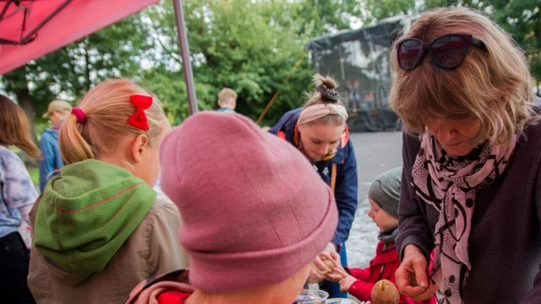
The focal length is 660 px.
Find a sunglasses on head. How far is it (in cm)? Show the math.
Position in the image: (437, 51)
Endpoints: (397, 56), (485, 44)
Size in pixels = √((485 − 397)² + (56 − 44)²) = 89 px
Actual size ≈ 12.9 cm
Distance = focal length × actual size / size in pixels = 660 × 12.9 / 89 = 95.7 cm
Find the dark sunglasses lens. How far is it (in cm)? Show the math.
Position in the image: (449, 51)
Endpoints: (430, 56), (467, 45)
Size in pixels = √((467 − 430)² + (56 − 45)²) = 39 px
Actual size ≈ 5.5 cm
Distance = focal length × actual size / size in pixels = 660 × 5.5 / 39 = 93.1 cm
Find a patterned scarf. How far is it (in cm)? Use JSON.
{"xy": [453, 209], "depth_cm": 111.1}
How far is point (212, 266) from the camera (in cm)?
74.0
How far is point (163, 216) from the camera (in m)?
1.02
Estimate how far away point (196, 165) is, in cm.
72.3
